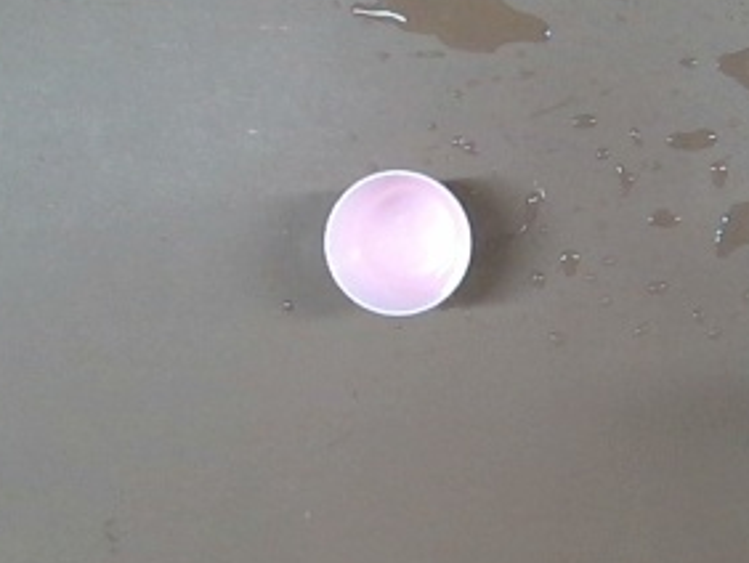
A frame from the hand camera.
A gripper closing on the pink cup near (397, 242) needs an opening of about 8 centimetres.
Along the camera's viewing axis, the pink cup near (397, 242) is 58 centimetres out.
